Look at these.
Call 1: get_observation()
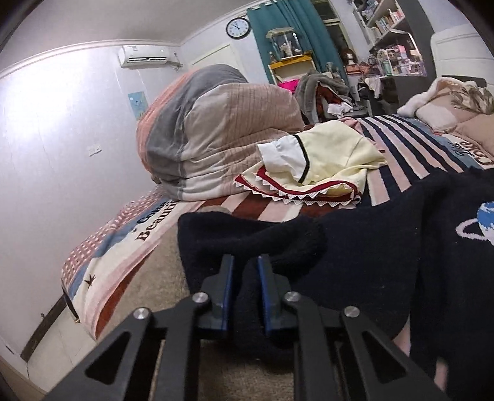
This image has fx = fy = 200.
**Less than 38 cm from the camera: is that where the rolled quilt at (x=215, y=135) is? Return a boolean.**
false

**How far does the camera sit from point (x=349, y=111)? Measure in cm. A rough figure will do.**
158

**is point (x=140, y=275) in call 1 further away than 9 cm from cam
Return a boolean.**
true

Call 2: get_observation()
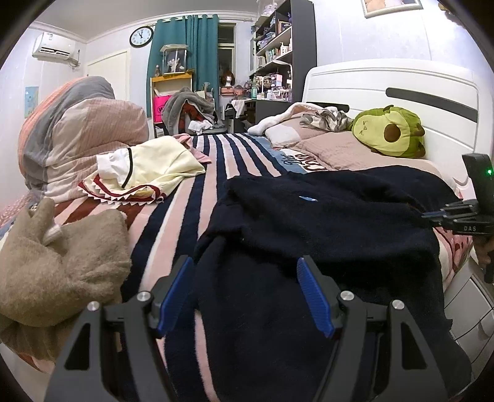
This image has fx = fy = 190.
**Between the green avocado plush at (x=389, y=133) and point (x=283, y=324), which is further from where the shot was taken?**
green avocado plush at (x=389, y=133)

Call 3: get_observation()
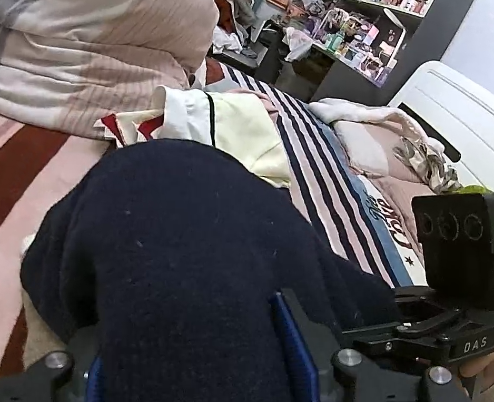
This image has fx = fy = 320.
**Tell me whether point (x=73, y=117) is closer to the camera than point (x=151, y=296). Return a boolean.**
false

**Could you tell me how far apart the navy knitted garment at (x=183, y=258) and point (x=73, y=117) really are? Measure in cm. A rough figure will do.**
43

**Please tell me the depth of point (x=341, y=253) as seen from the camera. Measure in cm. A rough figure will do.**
60

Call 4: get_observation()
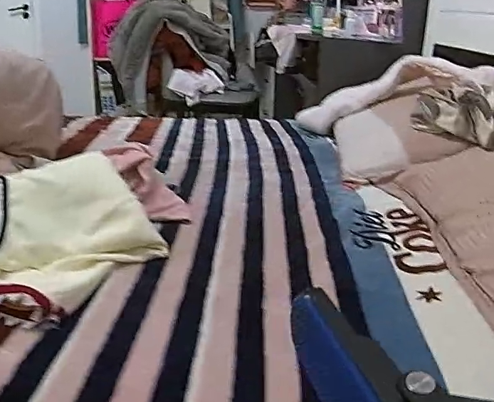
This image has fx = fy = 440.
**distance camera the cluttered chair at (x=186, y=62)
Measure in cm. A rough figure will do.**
203

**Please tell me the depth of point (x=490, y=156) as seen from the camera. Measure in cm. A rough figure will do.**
77

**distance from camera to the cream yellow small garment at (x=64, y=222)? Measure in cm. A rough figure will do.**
57

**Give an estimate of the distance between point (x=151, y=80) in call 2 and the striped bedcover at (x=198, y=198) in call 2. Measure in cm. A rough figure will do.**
272

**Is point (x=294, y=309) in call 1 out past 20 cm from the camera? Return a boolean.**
false

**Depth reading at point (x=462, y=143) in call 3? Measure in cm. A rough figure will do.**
117

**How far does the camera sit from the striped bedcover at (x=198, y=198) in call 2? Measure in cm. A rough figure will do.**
43

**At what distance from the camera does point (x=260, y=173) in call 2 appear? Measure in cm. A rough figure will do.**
59

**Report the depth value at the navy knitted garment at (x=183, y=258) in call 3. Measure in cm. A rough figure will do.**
10

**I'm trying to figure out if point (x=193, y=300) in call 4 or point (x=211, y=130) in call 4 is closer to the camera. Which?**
point (x=193, y=300) in call 4

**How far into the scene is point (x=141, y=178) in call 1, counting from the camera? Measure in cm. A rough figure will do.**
203

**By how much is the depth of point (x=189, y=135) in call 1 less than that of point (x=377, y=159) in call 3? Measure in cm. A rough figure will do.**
51

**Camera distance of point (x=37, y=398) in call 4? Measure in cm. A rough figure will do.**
34

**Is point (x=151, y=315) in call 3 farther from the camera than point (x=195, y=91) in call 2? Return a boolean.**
false

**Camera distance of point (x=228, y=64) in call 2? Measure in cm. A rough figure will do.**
242

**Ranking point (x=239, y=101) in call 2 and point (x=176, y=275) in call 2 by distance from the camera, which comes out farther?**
point (x=239, y=101) in call 2

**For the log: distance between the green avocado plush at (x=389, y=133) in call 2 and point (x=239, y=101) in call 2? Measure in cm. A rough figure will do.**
163

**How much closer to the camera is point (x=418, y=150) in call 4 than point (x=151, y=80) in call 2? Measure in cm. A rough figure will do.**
111

